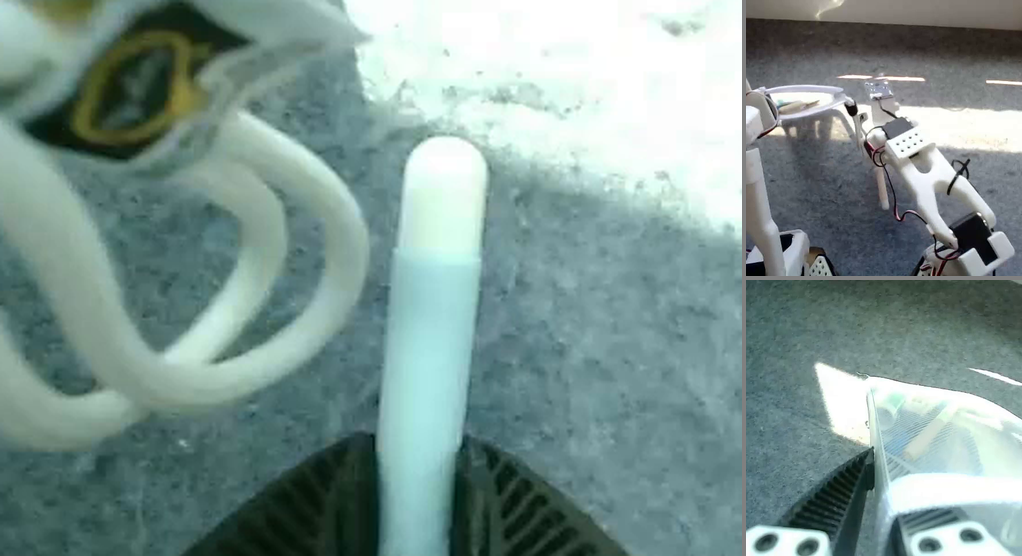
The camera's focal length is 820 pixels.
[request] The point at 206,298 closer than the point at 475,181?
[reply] no
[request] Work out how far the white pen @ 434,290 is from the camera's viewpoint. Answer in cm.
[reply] The camera sees the white pen @ 434,290 at a depth of 12.0cm.
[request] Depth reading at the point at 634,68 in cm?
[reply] Along the camera's viewing axis, the point at 634,68 is 15.6cm out.
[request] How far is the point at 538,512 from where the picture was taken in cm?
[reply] The point at 538,512 appears at a camera distance of 10.9cm.
